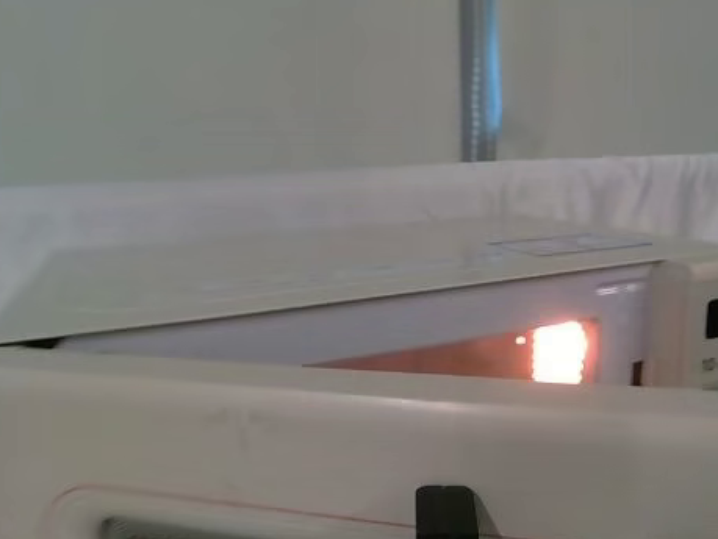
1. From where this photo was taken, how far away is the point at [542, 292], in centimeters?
31.3 centimeters
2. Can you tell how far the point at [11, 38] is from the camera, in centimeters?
72.9 centimeters
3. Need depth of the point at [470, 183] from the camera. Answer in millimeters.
667 millimeters
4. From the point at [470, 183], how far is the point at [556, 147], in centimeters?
37.4 centimeters
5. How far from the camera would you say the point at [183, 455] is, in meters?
0.193 meters
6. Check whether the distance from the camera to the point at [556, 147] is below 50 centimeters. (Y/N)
N
